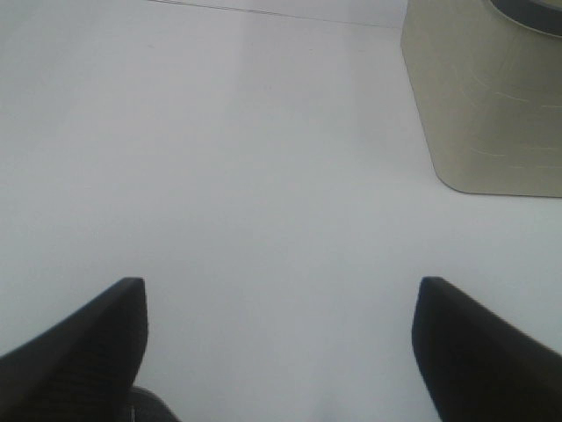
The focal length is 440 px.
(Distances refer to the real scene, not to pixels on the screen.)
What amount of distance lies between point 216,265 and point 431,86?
0.303m

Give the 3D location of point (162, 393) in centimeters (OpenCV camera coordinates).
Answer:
(-8.7, 14.5, 32.6)

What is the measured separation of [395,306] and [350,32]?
0.434 meters

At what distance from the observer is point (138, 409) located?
1.057 feet

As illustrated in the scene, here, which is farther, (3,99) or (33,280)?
(3,99)

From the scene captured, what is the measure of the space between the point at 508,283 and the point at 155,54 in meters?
0.502

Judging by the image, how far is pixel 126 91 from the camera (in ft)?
1.785

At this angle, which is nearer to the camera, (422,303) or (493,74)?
(422,303)

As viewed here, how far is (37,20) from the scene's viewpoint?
0.641m

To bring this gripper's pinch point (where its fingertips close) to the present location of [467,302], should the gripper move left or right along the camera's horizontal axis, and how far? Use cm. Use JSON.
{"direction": "right", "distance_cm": 4.3}

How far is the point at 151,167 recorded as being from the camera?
464 millimetres

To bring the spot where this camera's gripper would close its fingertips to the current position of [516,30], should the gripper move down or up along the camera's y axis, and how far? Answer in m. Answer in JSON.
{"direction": "up", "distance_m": 0.149}

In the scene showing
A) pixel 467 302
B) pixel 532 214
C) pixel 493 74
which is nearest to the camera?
pixel 467 302

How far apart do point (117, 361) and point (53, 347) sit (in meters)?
0.022

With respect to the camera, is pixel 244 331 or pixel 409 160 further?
pixel 409 160

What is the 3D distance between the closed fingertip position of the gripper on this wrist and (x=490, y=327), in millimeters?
52

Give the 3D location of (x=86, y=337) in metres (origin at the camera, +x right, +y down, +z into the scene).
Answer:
(-0.038, 0.027, 0.086)

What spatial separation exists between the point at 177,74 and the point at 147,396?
0.392m

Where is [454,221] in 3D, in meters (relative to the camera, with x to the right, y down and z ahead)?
(0.170, 0.025, 0.435)

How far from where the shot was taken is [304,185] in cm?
45.9

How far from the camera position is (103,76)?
56.0 centimetres

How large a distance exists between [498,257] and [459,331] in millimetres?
354

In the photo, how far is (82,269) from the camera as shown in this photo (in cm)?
38.5

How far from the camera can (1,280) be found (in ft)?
1.233

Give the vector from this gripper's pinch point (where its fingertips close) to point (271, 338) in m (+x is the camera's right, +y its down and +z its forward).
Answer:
(-0.008, 0.083, 0.235)

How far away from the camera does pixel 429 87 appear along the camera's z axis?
19.45 inches

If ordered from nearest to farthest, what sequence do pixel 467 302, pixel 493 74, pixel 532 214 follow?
pixel 467 302, pixel 493 74, pixel 532 214
